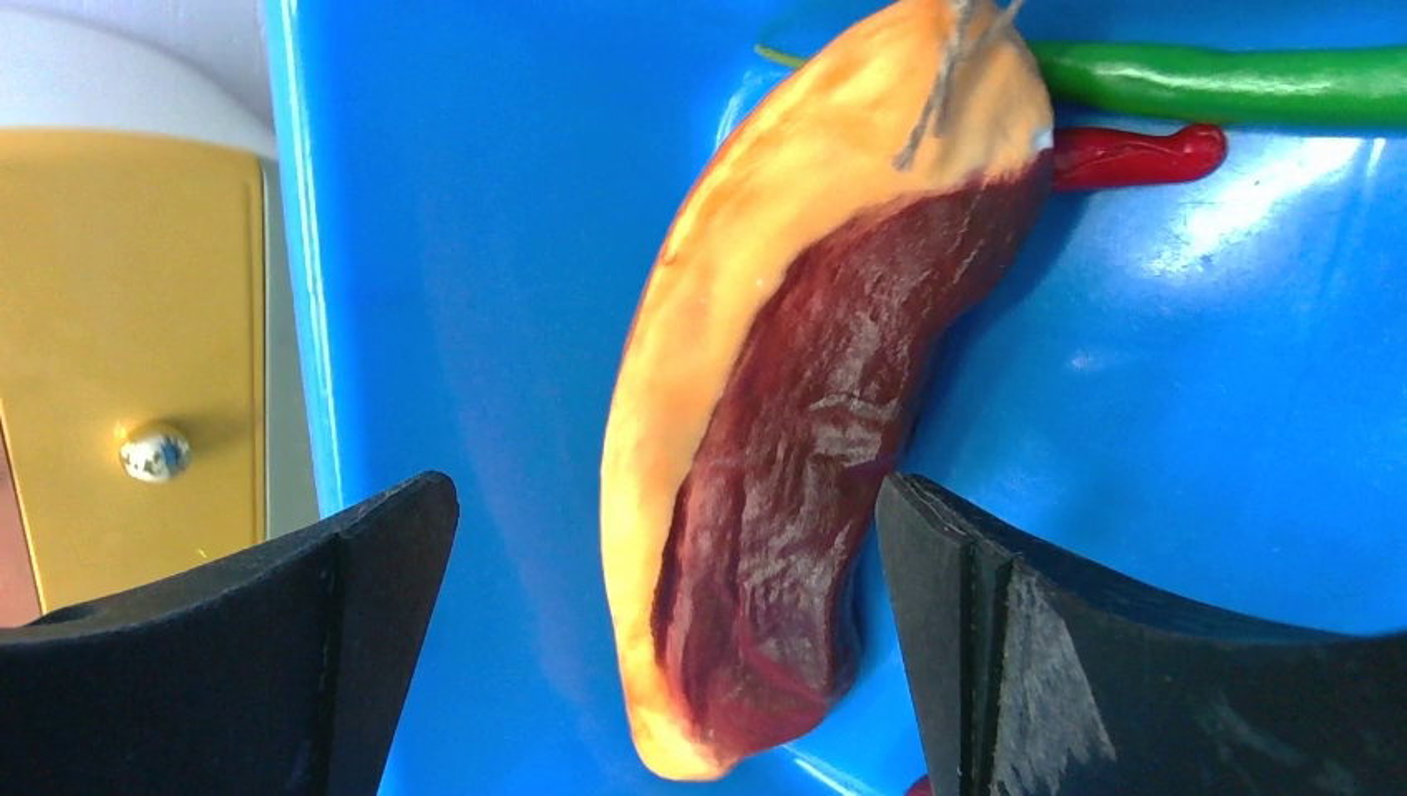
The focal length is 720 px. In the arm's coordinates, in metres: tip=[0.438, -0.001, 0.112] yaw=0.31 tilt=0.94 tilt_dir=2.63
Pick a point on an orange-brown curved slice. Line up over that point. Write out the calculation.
Orange-brown curved slice: at (797, 415)
Spot straight below the gripper: (796, 438)
Gap right in the picture ≈ 0.000 m
Gap up in the picture ≈ 0.006 m
Picture right, in the arm's axes = (cos(yaw), sin(yaw)) = (cos(0.31), sin(0.31)) = (0.952, 0.305)
Picture up, in the arm's axes = (-sin(yaw), cos(yaw)) = (-0.305, 0.952)
Move = gap right × picture right + gap up × picture up = 0.000 × (0.952, 0.305) + 0.006 × (-0.305, 0.952) = (-0.002, 0.006) m
Target = tip + move = (0.438, -0.001) + (-0.002, 0.006) = (0.436, 0.005) m
Length of the move = √((-0.002)² + 0.006²) = 0.006 m
Lined up before the move (within 0.02 m)? 0.006 < 0.02, so yes
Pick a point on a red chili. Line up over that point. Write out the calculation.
Red chili: at (1147, 155)
Spot straight below the gripper: (796, 438)
Gap right in the picture ≈ 0.062 m
Gap up in the picture ≈ 0.068 m
Picture right, in the arm's axes = (cos(yaw), sin(yaw)) = (cos(0.31), sin(0.31)) = (0.952, 0.305)
Picture up, in the arm's axes = (-sin(yaw), cos(yaw)) = (-0.305, 0.952)
Move = gap right × picture right + gap up × picture up = 0.062 × (0.952, 0.305) + 0.068 × (-0.305, 0.952) = (0.038, 0.084) m
Target = tip + move = (0.438, -0.001) + (0.038, 0.084) = (0.476, 0.083) m
Length of the move = √(0.038² + 0.084²) = 0.092 m
Lined up before the move (within 0.02 m)? 0.092 ≥ 0.02, so no
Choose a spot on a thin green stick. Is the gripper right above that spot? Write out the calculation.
Thin green stick: at (1230, 80)
Spot straight below the gripper: (796, 438)
Gap right in the picture ≈ 0.076 m
Gap up in the picture ≈ 0.082 m
Picture right, in the arm's axes = (cos(yaw), sin(yaw)) = (cos(0.31), sin(0.31)) = (0.952, 0.305)
Picture up, in the arm's axes = (-sin(yaw), cos(yaw)) = (-0.305, 0.952)
Move = gap right × picture right + gap up × picture up = 0.076 × (0.952, 0.305) + 0.082 × (-0.305, 0.952) = (0.047, 0.101) m
Target = tip + move = (0.438, -0.001) + (0.047, 0.101) = (0.485, 0.100) m
Length of the move = √(0.047² + 0.101²) = 0.111 m
Lined up (within 0.02 m)? 0.111 ≥ 0.02, so no
